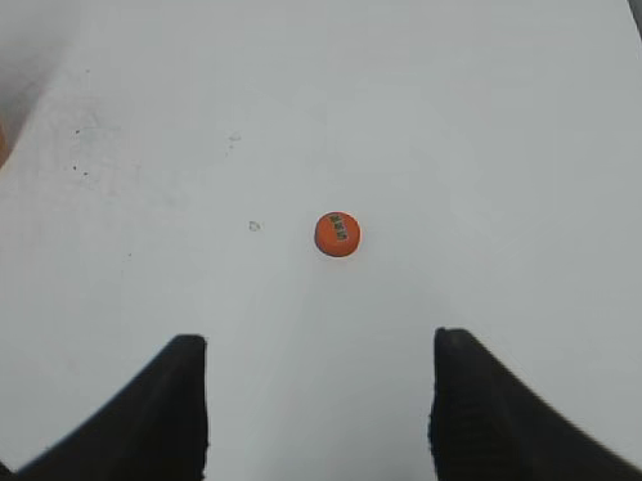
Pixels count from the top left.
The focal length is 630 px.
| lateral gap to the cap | right: 0.015 meters |
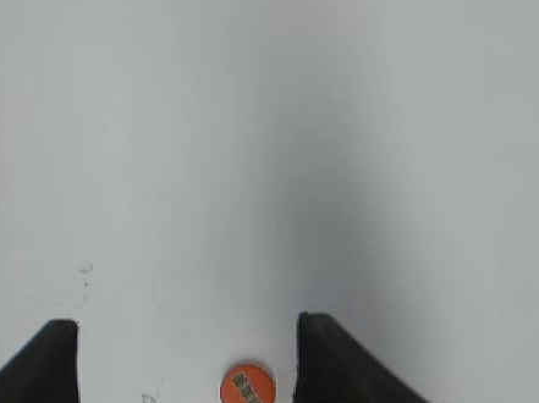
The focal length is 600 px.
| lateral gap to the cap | right: 0.034 meters |
